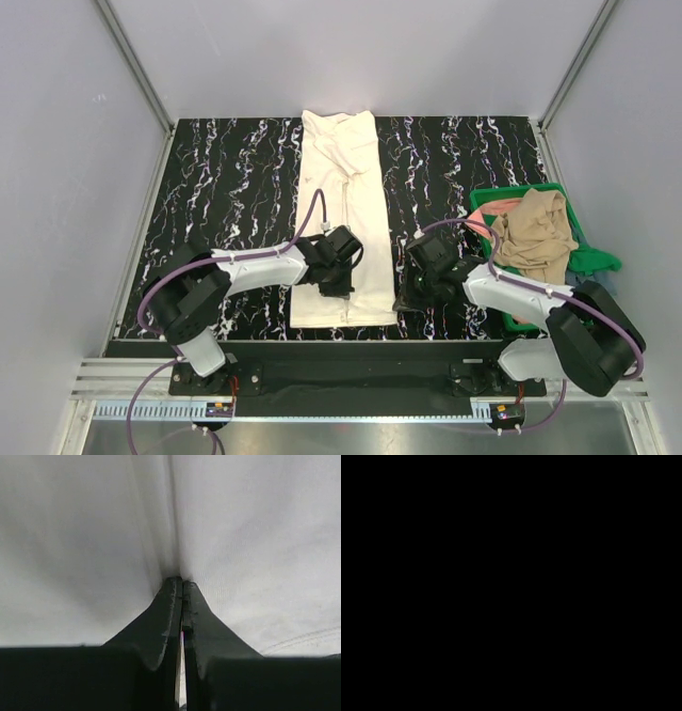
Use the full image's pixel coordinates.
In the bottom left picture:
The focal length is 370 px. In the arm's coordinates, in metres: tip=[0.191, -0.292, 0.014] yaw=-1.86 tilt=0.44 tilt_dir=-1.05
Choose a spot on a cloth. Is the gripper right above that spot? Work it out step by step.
Cloth: at (282, 455)
Spot straight below the gripper: (182, 591)
Error right in the image ~ 0.035 m
Error up in the image ~ 0.053 m
Image right, in the arm's axes = (cos(yaw), sin(yaw)) = (cos(-1.86), sin(-1.86)) = (-0.285, -0.958)
Image up, in the arm's axes = (-sin(yaw), cos(yaw)) = (0.958, -0.285)
Move = error right * image right + error up * image up = 0.035 * (-0.285, -0.958) + 0.053 * (0.958, -0.285) = (0.041, -0.049) m
Target = tip + move = (0.191, -0.292) + (0.041, -0.049) = (0.232, -0.341) m
Length of the move = sqrt(0.041**2 + (-0.049)**2) = 0.064 m
Lined up (within 0.02 m)? 0.064 >= 0.02, so no
